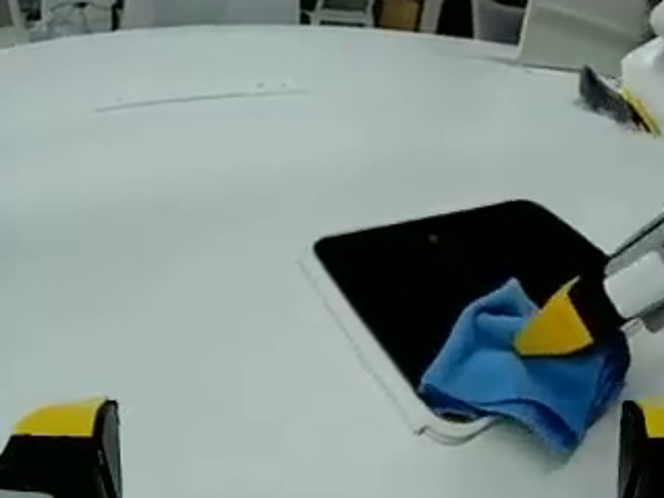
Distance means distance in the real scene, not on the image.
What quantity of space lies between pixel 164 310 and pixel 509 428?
0.206 m

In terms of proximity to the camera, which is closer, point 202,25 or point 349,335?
point 349,335

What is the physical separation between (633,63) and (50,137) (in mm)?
558

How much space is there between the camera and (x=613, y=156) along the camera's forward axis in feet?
1.893

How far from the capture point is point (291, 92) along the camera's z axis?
2.041ft

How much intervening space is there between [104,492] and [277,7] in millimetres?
1300

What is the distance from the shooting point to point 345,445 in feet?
0.633

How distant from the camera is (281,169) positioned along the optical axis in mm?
411

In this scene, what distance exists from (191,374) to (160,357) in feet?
0.071

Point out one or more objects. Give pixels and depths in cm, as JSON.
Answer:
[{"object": "table", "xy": [98, 214], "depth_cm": 32.3}]

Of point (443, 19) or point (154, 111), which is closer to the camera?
point (154, 111)

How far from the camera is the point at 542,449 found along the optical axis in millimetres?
191

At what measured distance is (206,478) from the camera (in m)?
0.170

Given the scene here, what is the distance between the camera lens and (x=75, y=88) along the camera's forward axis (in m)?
0.600

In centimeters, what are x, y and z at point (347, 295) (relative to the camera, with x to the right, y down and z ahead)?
(0.9, 2.9, 27.0)

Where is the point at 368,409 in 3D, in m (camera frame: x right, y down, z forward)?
(0.017, 0.081, 0.210)

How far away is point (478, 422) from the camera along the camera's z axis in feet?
0.661

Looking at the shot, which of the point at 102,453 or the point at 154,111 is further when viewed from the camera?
the point at 154,111
